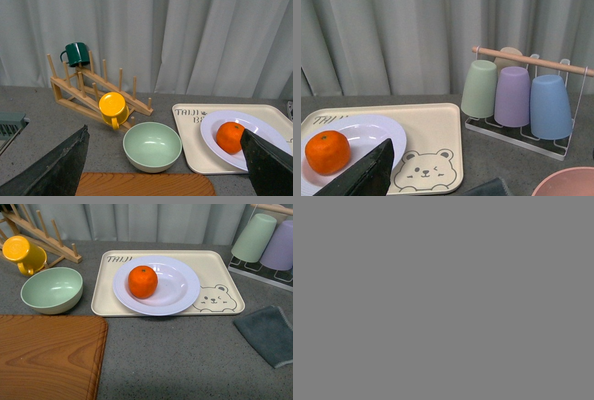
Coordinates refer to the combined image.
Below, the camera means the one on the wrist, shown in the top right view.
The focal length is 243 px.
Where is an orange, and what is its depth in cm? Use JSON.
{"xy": [327, 152], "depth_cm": 43.1}
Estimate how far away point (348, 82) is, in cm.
70.3
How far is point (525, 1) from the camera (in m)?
0.600
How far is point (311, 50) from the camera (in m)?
0.624
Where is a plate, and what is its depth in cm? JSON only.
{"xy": [380, 133], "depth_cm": 54.1}
